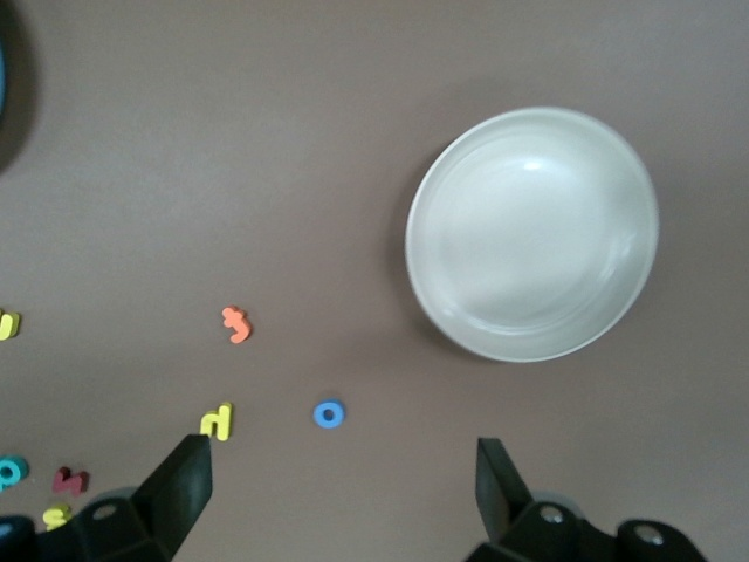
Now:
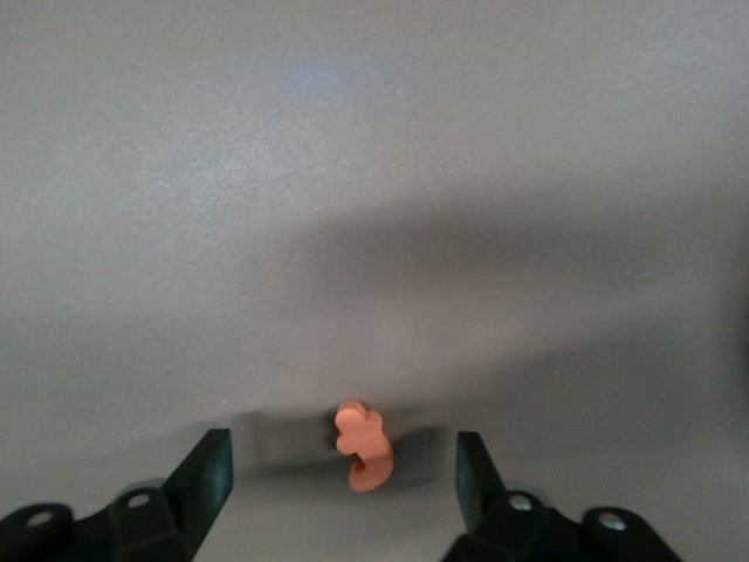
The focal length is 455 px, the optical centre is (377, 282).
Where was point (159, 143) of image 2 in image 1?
[140, 205]
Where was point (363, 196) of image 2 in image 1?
[226, 222]
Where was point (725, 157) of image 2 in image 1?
[367, 199]
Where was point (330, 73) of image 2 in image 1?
[208, 174]
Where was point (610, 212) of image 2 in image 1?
[326, 223]
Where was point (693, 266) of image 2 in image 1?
[362, 242]
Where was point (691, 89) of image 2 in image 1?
[350, 174]
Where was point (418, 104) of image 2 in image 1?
[244, 185]
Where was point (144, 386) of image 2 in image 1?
[141, 308]
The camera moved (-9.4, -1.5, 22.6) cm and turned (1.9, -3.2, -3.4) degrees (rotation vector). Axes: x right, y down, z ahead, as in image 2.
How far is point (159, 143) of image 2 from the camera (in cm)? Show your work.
Match in image 1: (140, 205)
Lens distortion: small
With the camera's turn undone = (140, 205) rotated by (-1.9, 3.2, 3.4) degrees = (177, 210)
Shift in y = 210 - 143 = 67 px
Pixels from centre = 210 - 282 = -72 px
Depth = (focal length × move down - pixels from centre × move ahead) / shift = (455 × (-1.5) - (-72) × 22.6) / 67 = (-682.5 - (-1627.2)) / 67 = 944.7 / 67 = 14.1 cm
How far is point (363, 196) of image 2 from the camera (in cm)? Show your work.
Match in image 1: (226, 222)
Lens distortion: small
With the camera's turn undone = (226, 222) rotated by (-1.9, 3.2, 3.4) degrees = (258, 230)
Shift in x = 258 - 363 = -105 px
Pixels from centre = 258 - 377 = -119 px
Depth = (focal length × move right - pixels from centre × move ahead) / shift = (455 × (-9.4) - (-119) × 22.6) / (-105) = (-4277 - (-2689.4)) / (-105) = -1587.6 / (-105) = 15.1 cm
